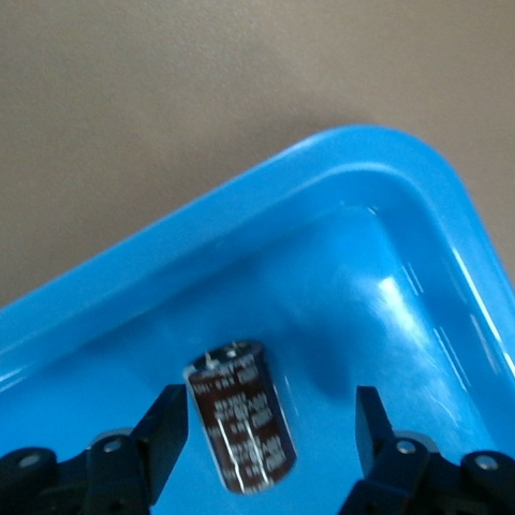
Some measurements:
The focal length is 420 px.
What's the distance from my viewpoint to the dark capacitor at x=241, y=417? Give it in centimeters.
roughly 13.7cm
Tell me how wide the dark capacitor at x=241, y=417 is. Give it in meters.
roughly 0.026m
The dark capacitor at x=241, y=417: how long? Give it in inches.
roughly 2.0in
